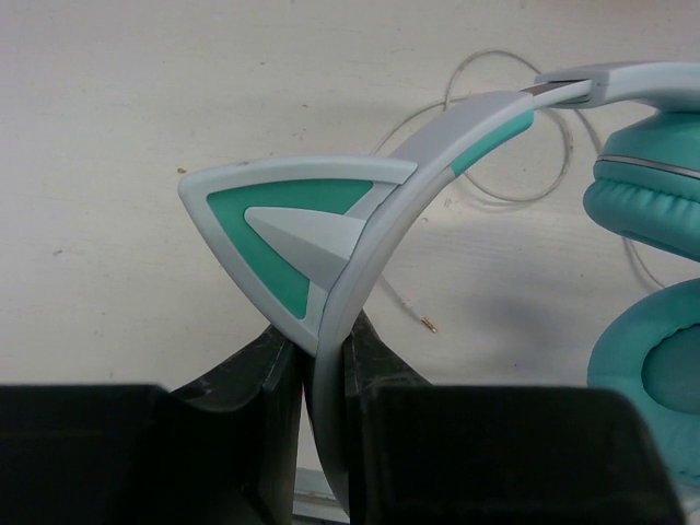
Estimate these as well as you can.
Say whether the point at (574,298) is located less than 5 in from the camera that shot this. No
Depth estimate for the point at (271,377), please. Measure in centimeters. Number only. 8.4
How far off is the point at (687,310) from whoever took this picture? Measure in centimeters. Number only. 16.8
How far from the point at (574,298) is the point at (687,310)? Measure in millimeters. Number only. 127
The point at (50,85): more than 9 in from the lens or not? Yes
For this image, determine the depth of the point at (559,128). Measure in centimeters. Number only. 29.7
